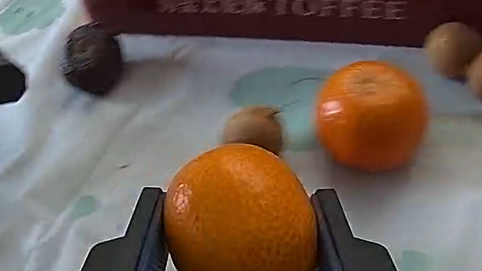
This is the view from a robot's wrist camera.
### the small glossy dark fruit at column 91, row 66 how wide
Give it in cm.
About 3.2 cm

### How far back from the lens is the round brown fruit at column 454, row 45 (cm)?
About 18.3 cm

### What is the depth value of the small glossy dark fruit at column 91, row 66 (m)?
About 0.222 m

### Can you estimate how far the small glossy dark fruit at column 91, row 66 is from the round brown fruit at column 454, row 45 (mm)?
About 164 mm

